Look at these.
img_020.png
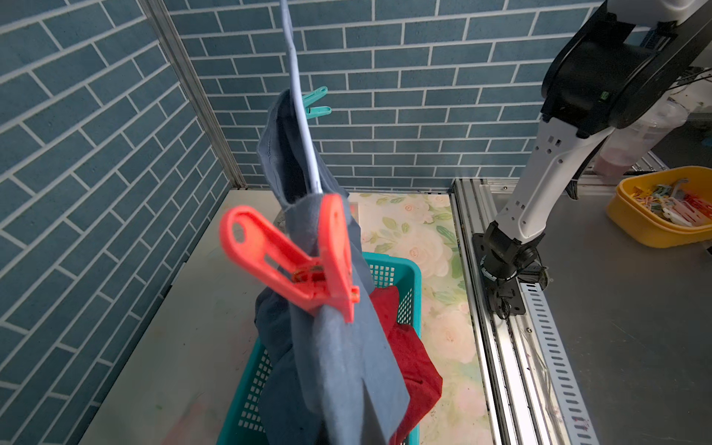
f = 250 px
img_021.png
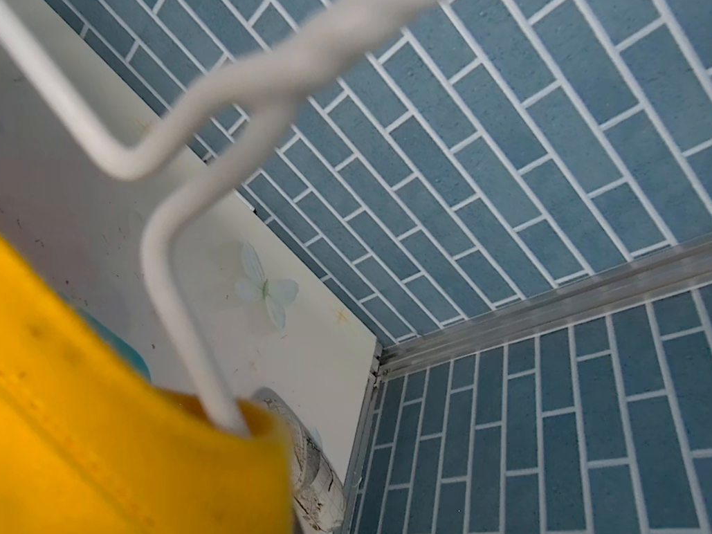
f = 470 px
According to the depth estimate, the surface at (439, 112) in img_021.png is 54.3 centimetres from the camera.
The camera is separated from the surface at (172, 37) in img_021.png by 53.7 centimetres.
